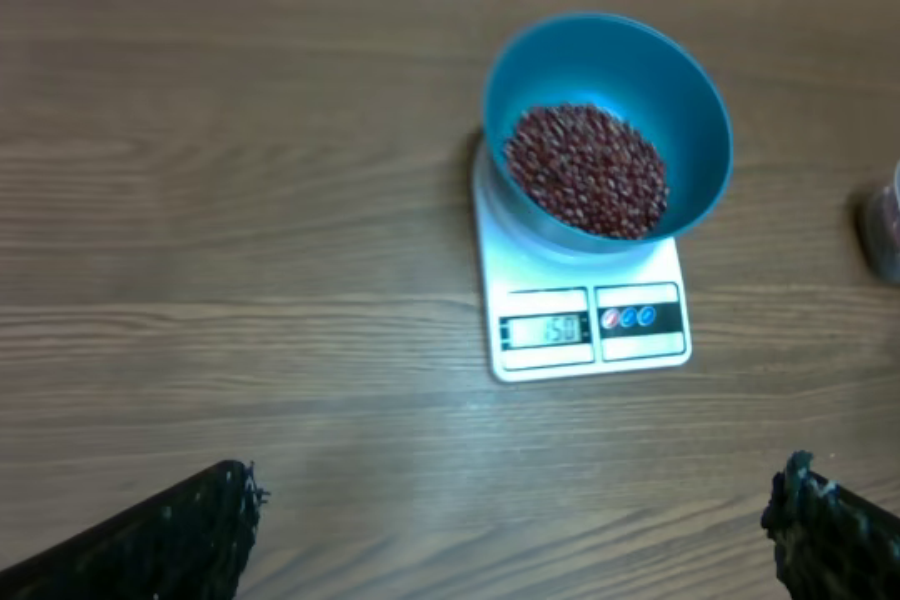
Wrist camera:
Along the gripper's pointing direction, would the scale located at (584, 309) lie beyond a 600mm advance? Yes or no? No
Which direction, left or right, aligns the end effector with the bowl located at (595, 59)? For the bowl located at (595, 59), it's right.
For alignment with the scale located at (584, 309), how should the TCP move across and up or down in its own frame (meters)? Move 0.045m right and 0.107m down.
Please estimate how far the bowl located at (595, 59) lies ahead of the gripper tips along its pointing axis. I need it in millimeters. About 361mm.
